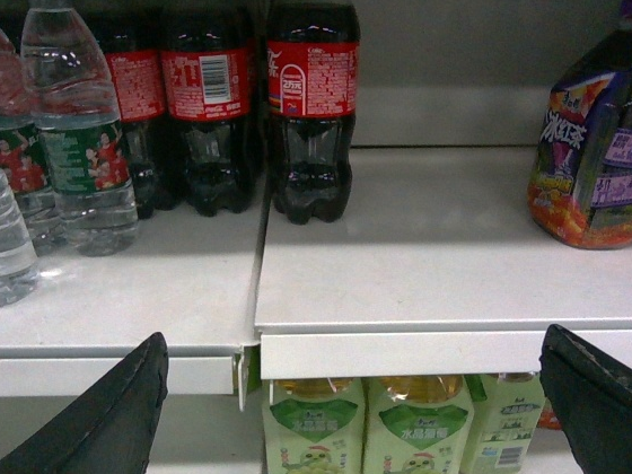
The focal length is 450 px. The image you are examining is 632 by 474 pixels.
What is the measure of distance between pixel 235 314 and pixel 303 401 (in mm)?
122

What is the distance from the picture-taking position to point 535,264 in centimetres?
36.5

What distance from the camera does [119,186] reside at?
1.239ft

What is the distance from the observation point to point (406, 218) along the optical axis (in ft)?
1.43

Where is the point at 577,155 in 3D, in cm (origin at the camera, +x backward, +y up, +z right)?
(-36.4, 6.6, 21.0)

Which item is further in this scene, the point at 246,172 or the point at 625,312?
the point at 246,172

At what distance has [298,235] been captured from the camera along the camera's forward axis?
399 millimetres

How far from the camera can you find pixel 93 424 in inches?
2.73

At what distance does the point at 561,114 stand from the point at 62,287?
424 mm

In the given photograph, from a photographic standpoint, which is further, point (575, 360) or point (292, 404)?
point (292, 404)

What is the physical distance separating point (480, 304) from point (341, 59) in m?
0.22

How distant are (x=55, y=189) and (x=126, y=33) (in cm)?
14.3

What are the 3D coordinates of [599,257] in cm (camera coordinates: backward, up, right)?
(-37.5, -1.8, 23.6)

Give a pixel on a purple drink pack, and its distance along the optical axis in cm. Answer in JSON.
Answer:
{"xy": [600, 143], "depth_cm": 34.8}

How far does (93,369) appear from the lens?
0.30 metres

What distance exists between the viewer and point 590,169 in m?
0.36

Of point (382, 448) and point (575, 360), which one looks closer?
point (575, 360)

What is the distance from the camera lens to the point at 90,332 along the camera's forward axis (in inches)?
11.92
